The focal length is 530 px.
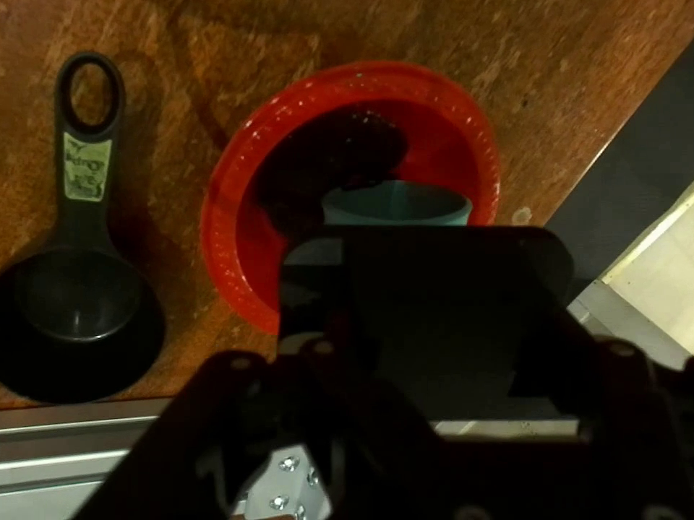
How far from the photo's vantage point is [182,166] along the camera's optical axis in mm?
256

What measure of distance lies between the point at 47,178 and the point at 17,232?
1.24 inches

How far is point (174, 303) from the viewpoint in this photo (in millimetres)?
297

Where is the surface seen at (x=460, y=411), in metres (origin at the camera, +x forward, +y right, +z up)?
(0.157, 0.033, -0.045)

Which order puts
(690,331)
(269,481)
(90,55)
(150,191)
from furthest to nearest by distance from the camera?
1. (690,331)
2. (269,481)
3. (150,191)
4. (90,55)

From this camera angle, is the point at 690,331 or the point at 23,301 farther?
the point at 690,331

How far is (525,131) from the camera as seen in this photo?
0.311 meters

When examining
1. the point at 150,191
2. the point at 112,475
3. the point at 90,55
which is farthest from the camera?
the point at 150,191

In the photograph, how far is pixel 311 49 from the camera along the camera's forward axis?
0.809ft

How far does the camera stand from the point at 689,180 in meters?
1.557

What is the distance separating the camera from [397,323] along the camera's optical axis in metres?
0.147

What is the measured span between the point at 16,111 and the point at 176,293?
4.62 inches

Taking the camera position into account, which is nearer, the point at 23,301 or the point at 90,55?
the point at 90,55

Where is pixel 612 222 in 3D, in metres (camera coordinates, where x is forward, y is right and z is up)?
(1.561, 0.775, 0.109)

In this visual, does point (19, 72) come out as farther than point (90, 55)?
Yes

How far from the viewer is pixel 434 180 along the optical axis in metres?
0.280

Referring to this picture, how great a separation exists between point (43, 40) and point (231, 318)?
0.170 metres

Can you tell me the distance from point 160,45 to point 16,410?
0.220 m

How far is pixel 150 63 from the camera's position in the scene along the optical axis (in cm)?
22.7

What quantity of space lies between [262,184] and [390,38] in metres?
0.094

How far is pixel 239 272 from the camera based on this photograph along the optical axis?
25.3cm

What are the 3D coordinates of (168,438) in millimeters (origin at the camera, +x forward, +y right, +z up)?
(92, -31, -31)

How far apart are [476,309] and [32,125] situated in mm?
200
